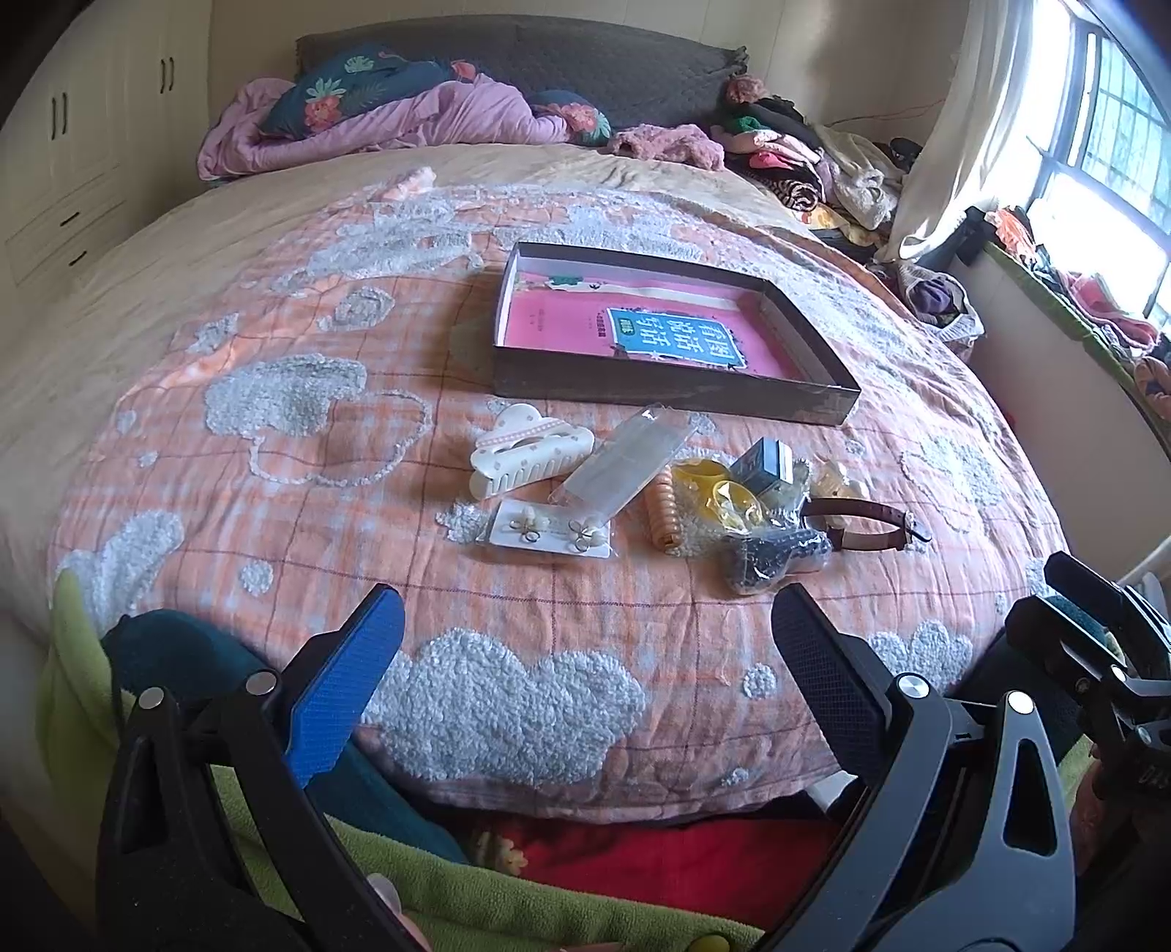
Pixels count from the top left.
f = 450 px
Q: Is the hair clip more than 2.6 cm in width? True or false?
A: true
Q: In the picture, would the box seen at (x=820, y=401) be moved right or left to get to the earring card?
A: left
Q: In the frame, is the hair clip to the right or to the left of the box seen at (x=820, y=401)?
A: left
